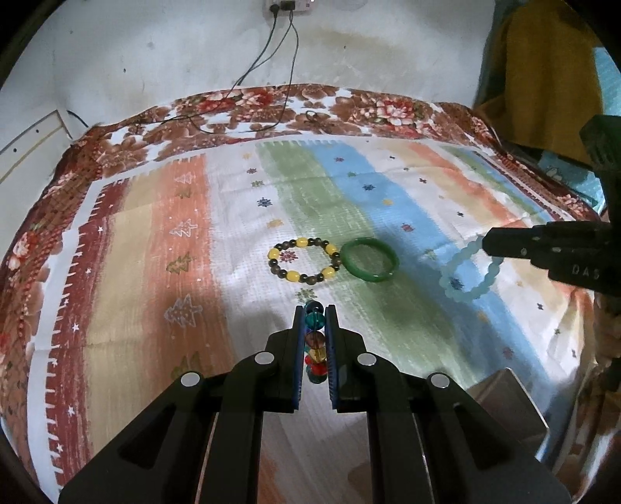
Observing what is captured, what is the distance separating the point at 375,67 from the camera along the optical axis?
0.780 metres

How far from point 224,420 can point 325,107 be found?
88.9cm

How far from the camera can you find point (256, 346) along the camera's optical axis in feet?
0.672

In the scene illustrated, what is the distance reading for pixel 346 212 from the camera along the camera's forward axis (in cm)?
35.7

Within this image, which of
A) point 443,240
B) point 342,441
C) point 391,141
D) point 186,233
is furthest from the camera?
point 391,141

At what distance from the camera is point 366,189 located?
0.411 meters

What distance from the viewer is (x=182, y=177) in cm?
39.2

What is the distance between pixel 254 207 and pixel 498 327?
0.383m

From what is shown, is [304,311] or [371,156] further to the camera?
[371,156]

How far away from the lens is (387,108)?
0.766 m

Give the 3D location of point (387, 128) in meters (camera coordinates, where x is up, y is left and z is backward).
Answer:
(0.442, -0.255, -0.718)

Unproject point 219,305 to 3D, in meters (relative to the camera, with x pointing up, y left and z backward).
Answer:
(-0.051, 0.098, -0.228)

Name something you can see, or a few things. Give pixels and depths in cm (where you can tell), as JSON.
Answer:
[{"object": "floral bedspread", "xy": [271, 104], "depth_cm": 70.3}, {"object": "multicoloured bead bracelet", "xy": [314, 344]}, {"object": "yellow cloth", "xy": [543, 69]}, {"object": "yellow-and-brown bead bracelet", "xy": [303, 259]}, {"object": "pale blue bracelet", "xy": [465, 271]}, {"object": "striped cloth", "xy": [193, 271], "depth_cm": 25.3}]

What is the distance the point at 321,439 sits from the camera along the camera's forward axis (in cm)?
14.8

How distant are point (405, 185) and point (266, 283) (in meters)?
0.343

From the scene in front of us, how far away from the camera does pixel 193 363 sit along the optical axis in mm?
182

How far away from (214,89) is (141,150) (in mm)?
416

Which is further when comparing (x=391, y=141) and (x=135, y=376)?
(x=391, y=141)
